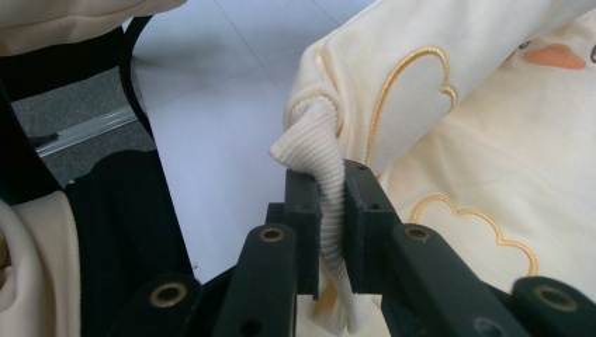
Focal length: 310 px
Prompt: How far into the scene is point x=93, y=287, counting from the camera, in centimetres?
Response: 23.7 centimetres

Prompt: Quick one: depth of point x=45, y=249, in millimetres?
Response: 254 millimetres

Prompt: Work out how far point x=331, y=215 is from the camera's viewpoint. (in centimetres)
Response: 9.6 centimetres

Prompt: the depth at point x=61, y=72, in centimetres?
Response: 106.3 centimetres

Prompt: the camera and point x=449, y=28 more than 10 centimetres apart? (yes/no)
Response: yes

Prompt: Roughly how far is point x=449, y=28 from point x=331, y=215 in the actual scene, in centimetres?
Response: 13.2 centimetres

